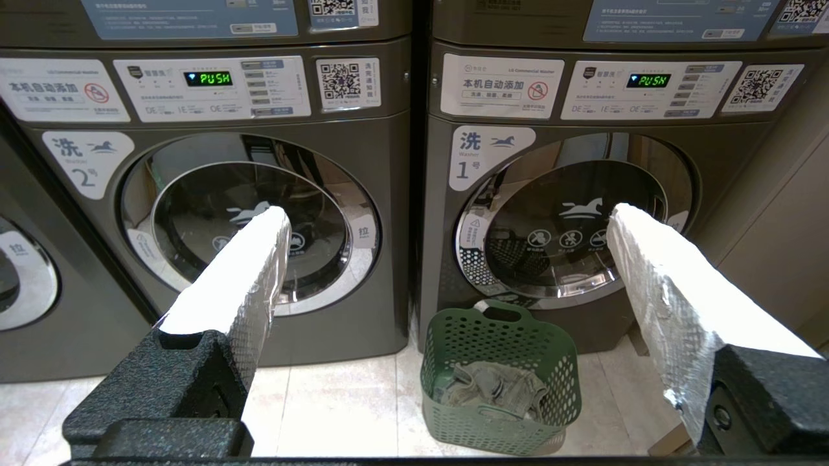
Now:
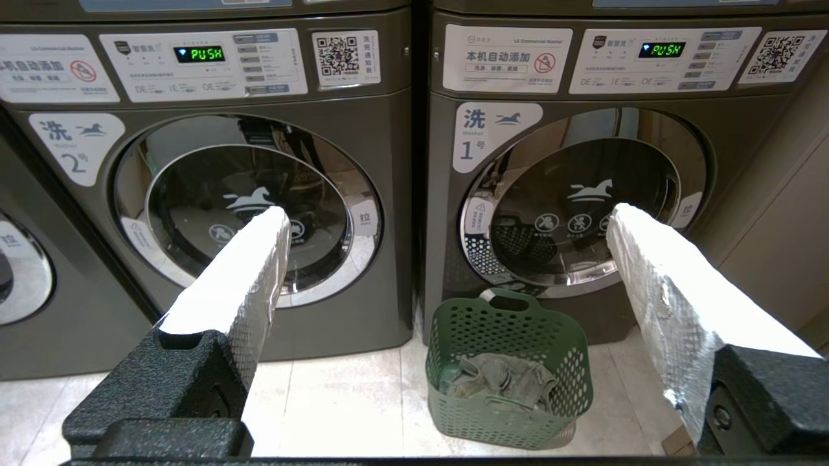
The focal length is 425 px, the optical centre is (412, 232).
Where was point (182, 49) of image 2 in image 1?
[192, 74]
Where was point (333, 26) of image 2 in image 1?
[336, 54]
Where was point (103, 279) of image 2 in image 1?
[107, 287]
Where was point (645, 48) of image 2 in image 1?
[633, 78]
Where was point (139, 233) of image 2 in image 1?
[144, 244]
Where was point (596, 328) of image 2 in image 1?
[586, 338]
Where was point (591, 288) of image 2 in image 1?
[582, 300]
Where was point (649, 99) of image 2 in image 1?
[637, 125]
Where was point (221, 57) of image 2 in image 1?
[229, 81]
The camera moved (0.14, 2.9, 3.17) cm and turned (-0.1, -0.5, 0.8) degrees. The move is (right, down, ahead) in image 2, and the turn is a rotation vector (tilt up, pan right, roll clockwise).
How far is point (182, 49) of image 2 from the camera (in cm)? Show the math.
In image 1: (192, 74)
Lens distortion: small
Corrected for the turn = (192, 74) rotated by (0.1, 0.5, -0.8) degrees = (194, 77)
Parallax in y = 77 − 49 = 28 px
Pixels from centre = 77 − 232 = -155 px
Depth = (focal length × move down − pixels from centre × move ahead) ÷ parallax = (425 × 2.9 − (-155) × 3.17) ÷ 28 = (1232.5 − (-491.35)) ÷ 28 = 1723.85 ÷ 28 = 61.6 cm
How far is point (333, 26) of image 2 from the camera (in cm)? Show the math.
In image 1: (336, 54)
Lens distortion: small
Corrected for the turn = (336, 54) rotated by (0.1, 0.5, -0.8) degrees = (337, 54)
Parallax in y = 54 − 26 = 28 px
Pixels from centre = 54 − 232 = -178 px
Depth = (focal length × move down − pixels from centre × move ahead) ÷ parallax = (425 × 2.9 − (-178) × 3.17) ÷ 28 = (1232.5 − (-564.26)) ÷ 28 = 1796.76 ÷ 28 = 64.2 cm
